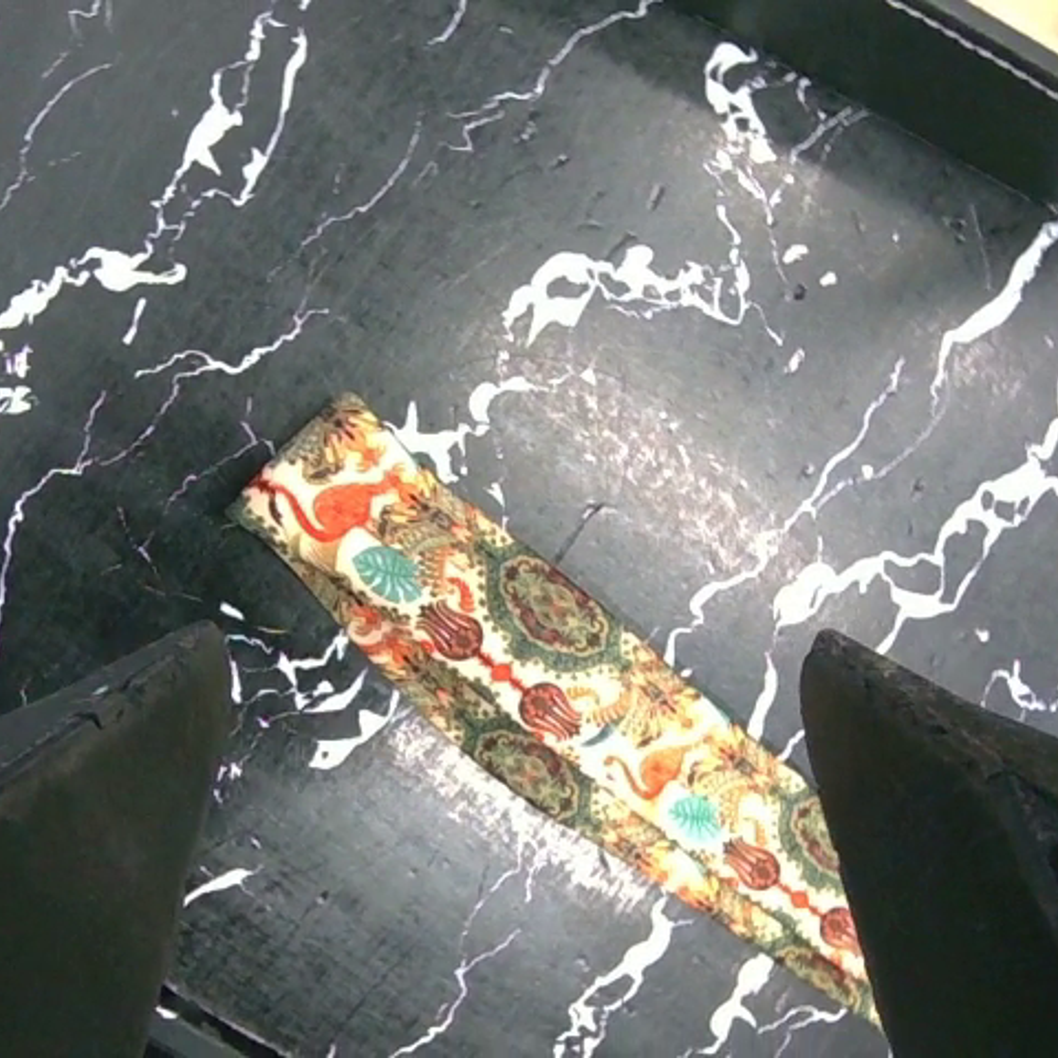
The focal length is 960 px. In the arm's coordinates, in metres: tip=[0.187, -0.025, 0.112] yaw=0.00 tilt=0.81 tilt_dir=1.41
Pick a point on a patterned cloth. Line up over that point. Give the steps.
Patterned cloth: at (521, 671)
Spot straight below the gripper: (461, 589)
Error right in the image ≈ 0.015 m
Error up in the image ≈ -0.021 m
Image right, in the arm's axes = (cos(yaw), sin(yaw)) = (cos(0.00), sin(0.00)) = (1.000, 0.000)
Image up, in the arm's axes = (-sin(yaw), cos(yaw)) = (0.000, 1.000)
Move = error right · image right + error up · image up = 0.015 · (1.000, 0.000) + (-0.021) · (0.000, 1.000) = (0.015, -0.021) m
Goal = tip + move = (0.187, -0.025) + (0.015, -0.021) = (0.202, -0.046) m
Distance to move = √(0.015² + (-0.021)²) = 0.026 m
Already lined up (within 0.02 m)? 0.026 ≥ 0.02, so no
